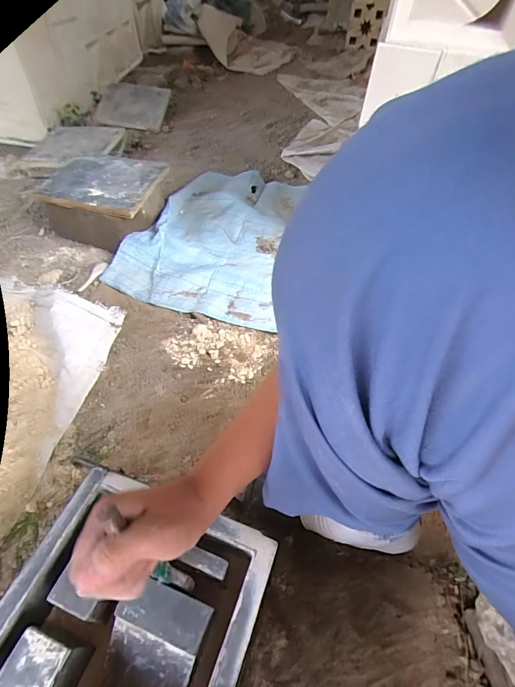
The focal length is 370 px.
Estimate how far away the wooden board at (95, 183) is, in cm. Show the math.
Endpoints: (37, 195), (169, 167)
Physical span ~ 32.2 cm
Span in pixels = sqrt((169 - 37)**2 + (195 - 167)**2) = 135 px
Distance = focal length * physical span / span in pixels = 370 * 32.2 / 135 = 88.3 cm
